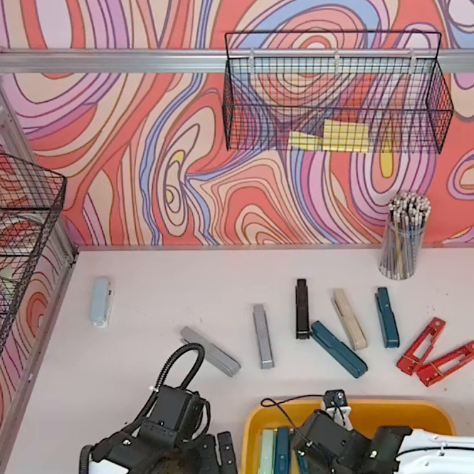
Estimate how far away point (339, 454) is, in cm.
66.0
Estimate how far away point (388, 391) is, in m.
0.999
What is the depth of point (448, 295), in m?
1.144
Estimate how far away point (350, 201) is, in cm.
118.6
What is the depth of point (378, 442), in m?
0.647
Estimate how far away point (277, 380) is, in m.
1.027
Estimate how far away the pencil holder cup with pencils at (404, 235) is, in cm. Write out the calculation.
Edge pixels: (398, 280), (411, 190)
Physical size ~ 20.1 cm
Size in pixels = sqrt((411 - 398)**2 + (280 - 190)**2) = 91 px
Focal length ~ 520 px
Distance = focal length * physical size / size in pixels = 520 * 20.1 / 91 = 114.9 cm
